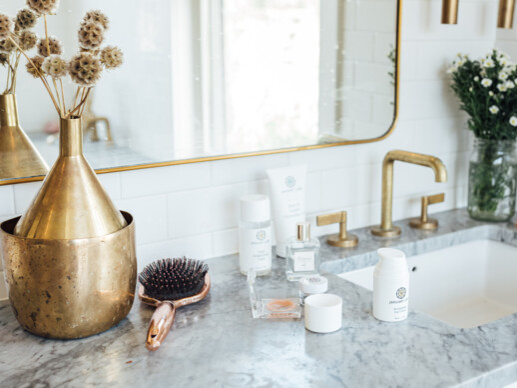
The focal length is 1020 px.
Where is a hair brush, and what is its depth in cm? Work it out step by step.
Pixel: (171, 292)
Edges: (146, 347), (190, 259)
Size in pixels = √((190 − 146)² + (347 − 259)²) = 98 px
True size ≈ 15.6 cm
Distance = focal length × true size ÷ size in pixels = 1020 × 15.6 ÷ 98 = 162.4 cm
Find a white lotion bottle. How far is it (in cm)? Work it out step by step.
Pixel: (255, 235)
Edges: (255, 194), (257, 274)
Size in pixels = √((257 − 255)² + (274 − 194)²) = 80 px
True size ≈ 13.6 cm
Distance = focal length × true size ÷ size in pixels = 1020 × 13.6 ÷ 80 = 173.4 cm
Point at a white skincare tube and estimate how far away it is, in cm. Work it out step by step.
Pixel: (286, 202)
Edges: (282, 256), (289, 167)
Size in pixels = √((289 − 282)² + (256 − 167)²) = 89 px
True size ≈ 16.1 cm
Distance = focal length × true size ÷ size in pixels = 1020 × 16.1 ÷ 89 = 184.5 cm
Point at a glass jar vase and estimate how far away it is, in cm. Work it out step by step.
Pixel: (492, 180)
Edges: (490, 221), (495, 140)
Size in pixels = √((495 − 490)² + (221 − 140)²) = 81 px
True size ≈ 16.1 cm
Distance = focal length × true size ÷ size in pixels = 1020 × 16.1 ÷ 81 = 202.7 cm
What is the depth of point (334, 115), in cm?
191.8
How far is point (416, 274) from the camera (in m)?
1.98
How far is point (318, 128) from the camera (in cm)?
190.5
